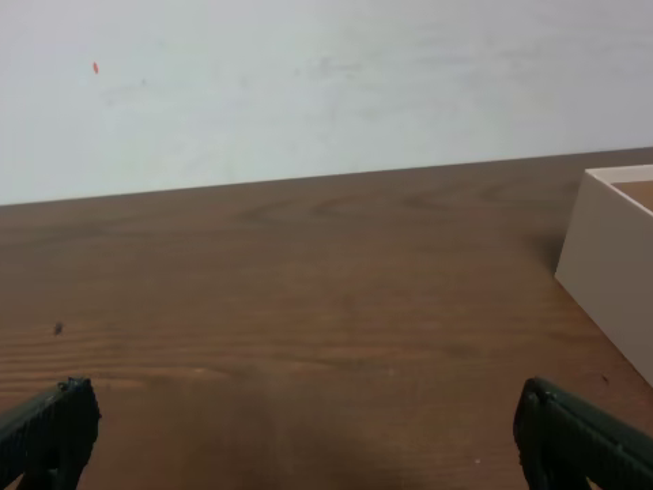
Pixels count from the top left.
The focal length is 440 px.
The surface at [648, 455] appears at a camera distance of 67 millimeters.
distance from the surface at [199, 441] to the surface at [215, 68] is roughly 426 millimeters
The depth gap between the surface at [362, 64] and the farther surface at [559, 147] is 93 millimeters.
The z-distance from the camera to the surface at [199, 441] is 271 millimeters.
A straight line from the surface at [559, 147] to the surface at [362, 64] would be 310 millimeters long.
